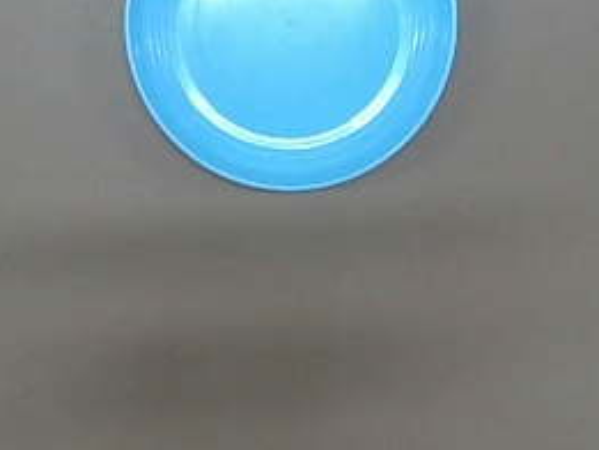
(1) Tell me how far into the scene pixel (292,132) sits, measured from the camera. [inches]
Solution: roughly 21.8 inches
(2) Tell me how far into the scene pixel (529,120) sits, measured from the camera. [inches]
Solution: roughly 22.5 inches
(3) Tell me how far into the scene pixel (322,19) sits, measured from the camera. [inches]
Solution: roughly 21.4 inches
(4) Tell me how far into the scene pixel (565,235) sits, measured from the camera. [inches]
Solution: roughly 23.1 inches
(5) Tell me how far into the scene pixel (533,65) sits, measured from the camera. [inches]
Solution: roughly 22.2 inches
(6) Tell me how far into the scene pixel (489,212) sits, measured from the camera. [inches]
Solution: roughly 22.8 inches
